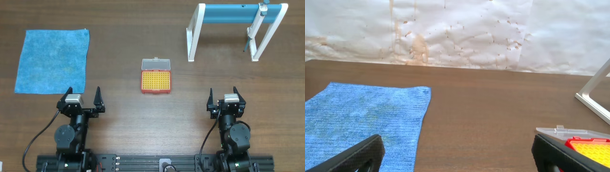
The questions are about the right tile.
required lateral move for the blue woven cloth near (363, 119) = left
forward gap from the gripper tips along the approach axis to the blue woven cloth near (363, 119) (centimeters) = 18.0
